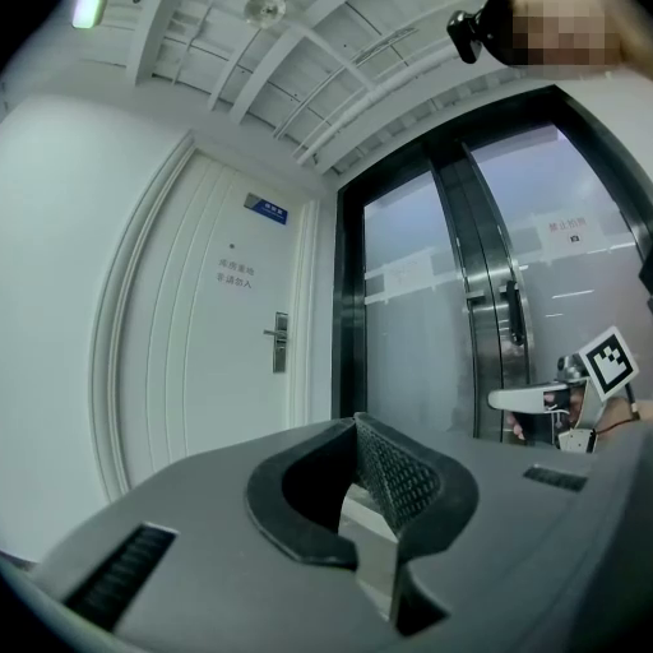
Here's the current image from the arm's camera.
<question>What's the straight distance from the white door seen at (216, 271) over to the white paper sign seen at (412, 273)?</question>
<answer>108.3 cm</answer>
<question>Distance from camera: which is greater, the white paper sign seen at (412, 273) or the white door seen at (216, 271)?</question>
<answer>The white paper sign</answer>
